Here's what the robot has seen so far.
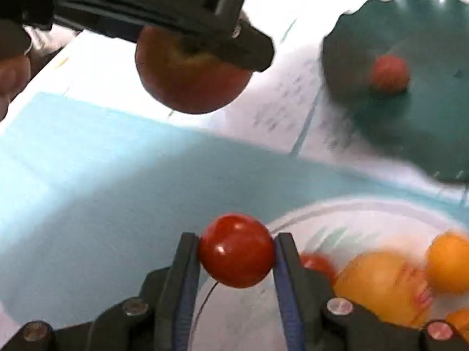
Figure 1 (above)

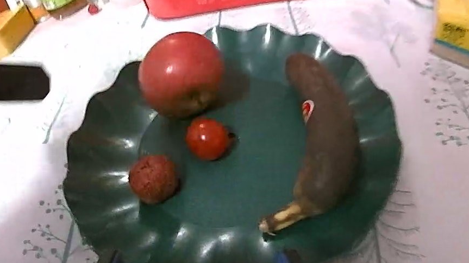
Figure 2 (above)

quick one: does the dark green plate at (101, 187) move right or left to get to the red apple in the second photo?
Right
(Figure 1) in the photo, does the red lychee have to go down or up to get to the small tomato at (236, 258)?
Down
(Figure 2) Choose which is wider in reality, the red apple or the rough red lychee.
The red apple
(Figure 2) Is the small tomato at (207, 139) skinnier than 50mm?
Yes
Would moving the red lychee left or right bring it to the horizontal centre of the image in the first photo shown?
Left
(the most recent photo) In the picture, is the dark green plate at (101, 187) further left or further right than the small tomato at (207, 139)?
Left
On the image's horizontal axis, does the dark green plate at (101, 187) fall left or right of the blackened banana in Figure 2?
Left
